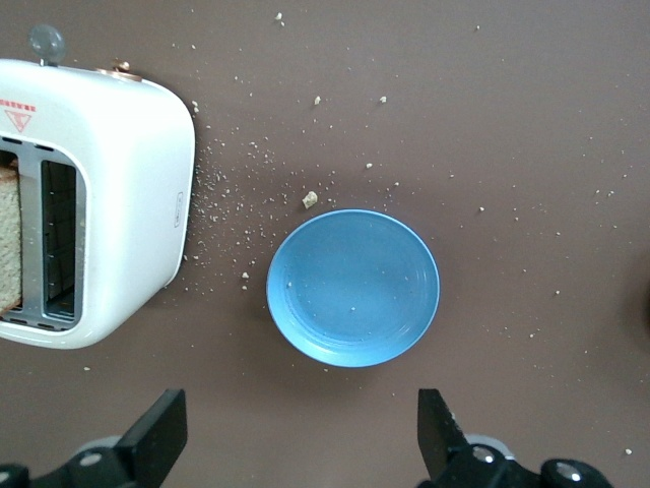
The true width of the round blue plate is 19.7 centimetres.
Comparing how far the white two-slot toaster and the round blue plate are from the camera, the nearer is the white two-slot toaster.
